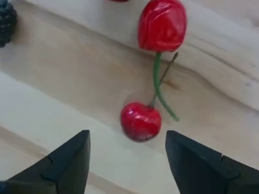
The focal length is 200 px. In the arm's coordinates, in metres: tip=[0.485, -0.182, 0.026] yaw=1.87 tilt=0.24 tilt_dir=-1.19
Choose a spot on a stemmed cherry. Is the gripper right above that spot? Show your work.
Stemmed cherry: pixel (141, 120)
Spot straight below the gripper: (135, 134)
Gap right in the picture: about 0.003 m
Gap up in the picture: about 0.009 m
Picture right, in the arm's axes = (cos(yaw), sin(yaw)) = (cos(1.87), sin(1.87)) = (-0.295, 0.956)
Picture up, in the arm's axes = (-sin(yaw), cos(yaw)) = (-0.956, -0.295)
Move = gap right * picture right + gap up * picture up = 0.003 * (-0.295, 0.956) + 0.009 * (-0.956, -0.295) = (-0.009, 0.000) m
Goal = tip + move = (0.485, -0.182) + (-0.009, 0.000) = (0.476, -0.182) m
Length of the move = sqrt((-0.009)^2 + 0.000^2) = 0.009 m
Lined up (within 0.02 m)? 0.009 < 0.02, so yes
